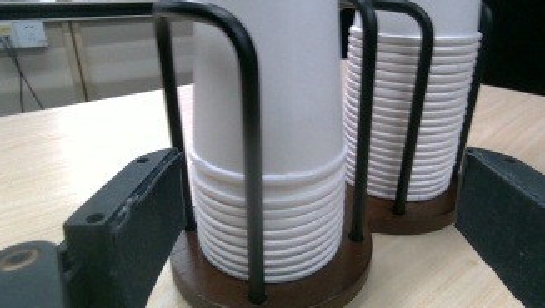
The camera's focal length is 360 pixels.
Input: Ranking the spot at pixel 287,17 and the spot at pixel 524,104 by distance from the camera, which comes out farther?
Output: The spot at pixel 524,104
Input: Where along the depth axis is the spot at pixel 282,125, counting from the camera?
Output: 14.3 cm
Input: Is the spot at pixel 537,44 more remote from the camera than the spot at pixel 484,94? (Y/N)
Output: Y
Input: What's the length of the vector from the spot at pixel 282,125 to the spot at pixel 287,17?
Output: 4.1 cm
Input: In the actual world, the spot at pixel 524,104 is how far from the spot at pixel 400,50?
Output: 34.7 cm
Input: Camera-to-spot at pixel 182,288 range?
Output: 17.0 cm
